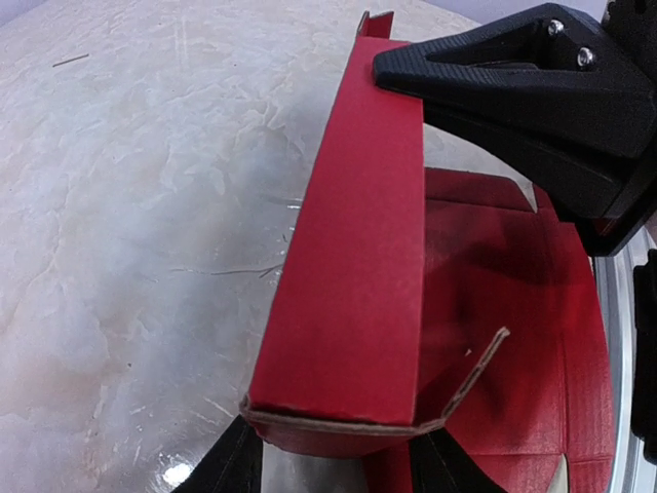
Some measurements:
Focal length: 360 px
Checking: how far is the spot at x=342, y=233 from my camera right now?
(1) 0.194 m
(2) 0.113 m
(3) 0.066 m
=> 3
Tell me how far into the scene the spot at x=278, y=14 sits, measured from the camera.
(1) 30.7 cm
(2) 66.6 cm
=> 1
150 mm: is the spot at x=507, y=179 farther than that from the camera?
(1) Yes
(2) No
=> 1
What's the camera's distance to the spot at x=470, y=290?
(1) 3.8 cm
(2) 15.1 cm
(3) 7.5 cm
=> 2
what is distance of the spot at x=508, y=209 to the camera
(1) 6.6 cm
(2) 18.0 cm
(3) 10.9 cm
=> 2
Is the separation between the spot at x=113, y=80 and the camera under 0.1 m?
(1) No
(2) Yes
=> 1
